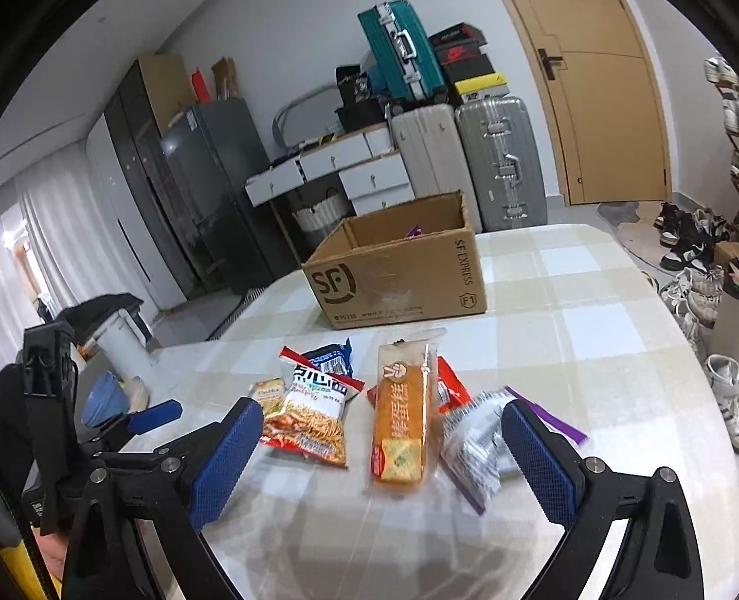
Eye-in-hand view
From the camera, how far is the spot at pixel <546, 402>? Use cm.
21.5 cm
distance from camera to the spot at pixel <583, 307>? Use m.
0.289 m
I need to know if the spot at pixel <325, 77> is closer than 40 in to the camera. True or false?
False
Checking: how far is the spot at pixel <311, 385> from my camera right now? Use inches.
10.5 in
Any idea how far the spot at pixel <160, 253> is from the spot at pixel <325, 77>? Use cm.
248.0 cm
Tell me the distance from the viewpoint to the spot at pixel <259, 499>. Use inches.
9.1 in
